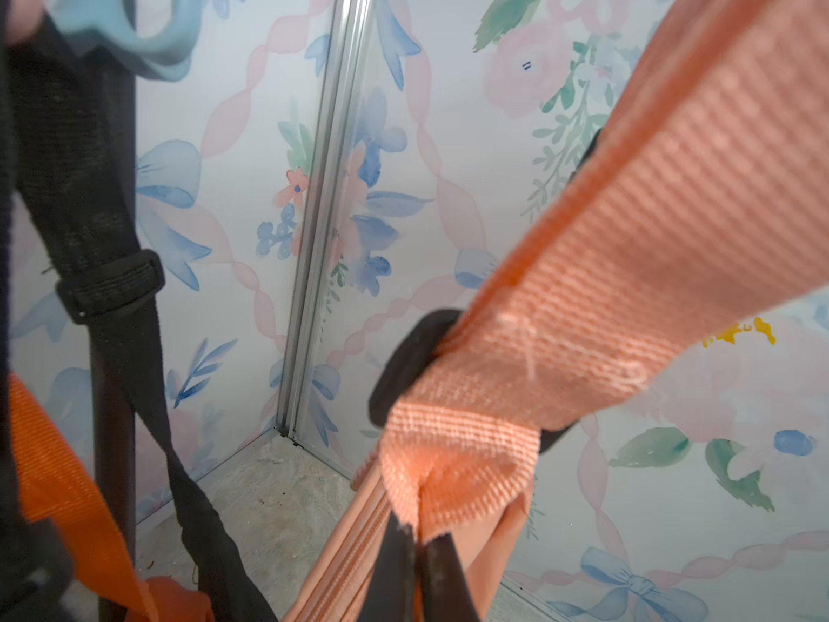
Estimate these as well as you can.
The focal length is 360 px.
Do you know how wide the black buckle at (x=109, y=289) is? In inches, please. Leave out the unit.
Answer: 0.8
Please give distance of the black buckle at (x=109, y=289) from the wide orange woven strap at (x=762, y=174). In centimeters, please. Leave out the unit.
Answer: 17.2
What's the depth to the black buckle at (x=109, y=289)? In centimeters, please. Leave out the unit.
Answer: 12.8
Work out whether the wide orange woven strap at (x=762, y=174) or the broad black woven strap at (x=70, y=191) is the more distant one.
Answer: broad black woven strap
